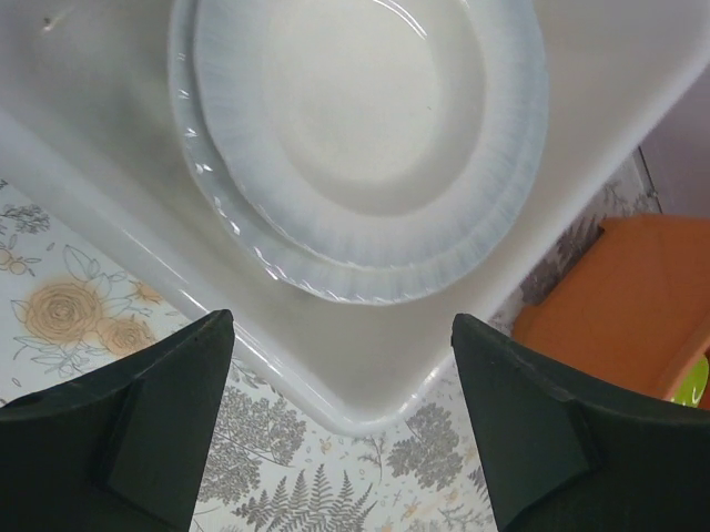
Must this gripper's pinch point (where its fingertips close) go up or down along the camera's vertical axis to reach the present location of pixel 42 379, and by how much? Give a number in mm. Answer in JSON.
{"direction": "down", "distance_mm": 55}

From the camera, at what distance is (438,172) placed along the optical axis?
23.9cm

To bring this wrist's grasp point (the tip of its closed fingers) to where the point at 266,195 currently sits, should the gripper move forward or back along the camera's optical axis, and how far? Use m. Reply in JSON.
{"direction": "forward", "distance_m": 0.045}

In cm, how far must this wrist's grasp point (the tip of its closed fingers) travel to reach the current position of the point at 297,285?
6.7

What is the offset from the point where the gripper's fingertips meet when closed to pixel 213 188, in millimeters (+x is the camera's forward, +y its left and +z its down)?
(40, 56, -53)

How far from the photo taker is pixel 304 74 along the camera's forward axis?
0.20 m

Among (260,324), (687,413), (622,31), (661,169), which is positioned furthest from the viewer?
(661,169)

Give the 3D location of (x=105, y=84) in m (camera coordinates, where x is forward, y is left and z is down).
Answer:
(0.253, 0.141, -0.109)

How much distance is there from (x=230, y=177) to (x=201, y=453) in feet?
0.38

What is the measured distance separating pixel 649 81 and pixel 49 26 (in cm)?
38.4

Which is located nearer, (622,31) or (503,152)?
(503,152)

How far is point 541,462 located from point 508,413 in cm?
1.7

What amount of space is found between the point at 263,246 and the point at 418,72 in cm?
12.2

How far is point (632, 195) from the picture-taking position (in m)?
0.52

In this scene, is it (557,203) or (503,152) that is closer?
(503,152)

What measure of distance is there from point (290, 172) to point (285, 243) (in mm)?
33

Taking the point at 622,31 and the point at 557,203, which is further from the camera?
the point at 622,31

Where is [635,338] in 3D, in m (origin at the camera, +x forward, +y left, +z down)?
(0.368, -0.247, 0.059)

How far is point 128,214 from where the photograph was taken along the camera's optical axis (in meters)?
0.17

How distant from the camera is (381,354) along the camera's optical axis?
279 mm

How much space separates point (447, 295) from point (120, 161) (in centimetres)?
22.3

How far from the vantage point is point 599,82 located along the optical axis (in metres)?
0.33

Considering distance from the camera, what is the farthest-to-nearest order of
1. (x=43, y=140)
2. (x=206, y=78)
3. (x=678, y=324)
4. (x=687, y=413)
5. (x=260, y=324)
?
(x=678, y=324), (x=260, y=324), (x=206, y=78), (x=43, y=140), (x=687, y=413)

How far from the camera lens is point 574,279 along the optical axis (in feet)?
1.50

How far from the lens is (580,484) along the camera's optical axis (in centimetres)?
7.0

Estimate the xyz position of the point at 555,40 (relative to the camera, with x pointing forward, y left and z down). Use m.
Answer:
(0.370, -0.180, -0.197)

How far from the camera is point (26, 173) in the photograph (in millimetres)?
148
